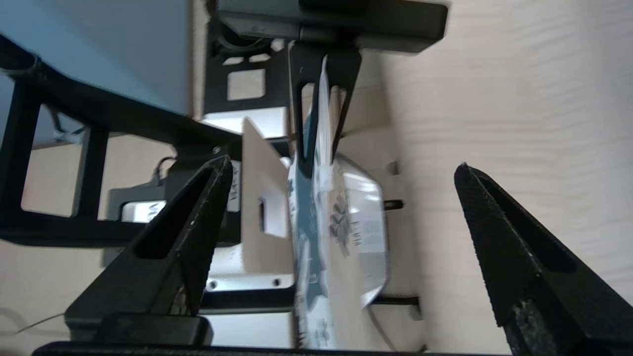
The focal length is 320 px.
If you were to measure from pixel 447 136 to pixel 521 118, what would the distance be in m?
0.073

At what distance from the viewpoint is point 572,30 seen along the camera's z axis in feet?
1.076

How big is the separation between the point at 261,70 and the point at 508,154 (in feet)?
1.443

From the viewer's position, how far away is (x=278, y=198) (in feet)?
1.526

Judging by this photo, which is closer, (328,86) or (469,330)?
(328,86)

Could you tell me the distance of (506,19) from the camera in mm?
344

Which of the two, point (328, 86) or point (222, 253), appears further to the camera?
point (222, 253)

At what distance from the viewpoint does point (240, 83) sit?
0.589 m

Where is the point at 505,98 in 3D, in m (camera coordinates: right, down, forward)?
(0.191, -0.081, 0.322)

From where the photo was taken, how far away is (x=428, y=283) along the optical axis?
28.2cm

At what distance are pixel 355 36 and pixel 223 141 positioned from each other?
0.481ft

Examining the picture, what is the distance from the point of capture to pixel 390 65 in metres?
0.366

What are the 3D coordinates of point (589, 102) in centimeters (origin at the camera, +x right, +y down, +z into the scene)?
(26.4, -7.3, 30.5)

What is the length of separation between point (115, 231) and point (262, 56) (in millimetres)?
467

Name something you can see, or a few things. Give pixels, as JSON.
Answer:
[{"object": "bag", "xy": [306, 237]}]

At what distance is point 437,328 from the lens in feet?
0.884

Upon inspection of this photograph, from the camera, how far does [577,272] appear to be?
0.241 feet

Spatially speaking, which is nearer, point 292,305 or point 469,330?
point 469,330
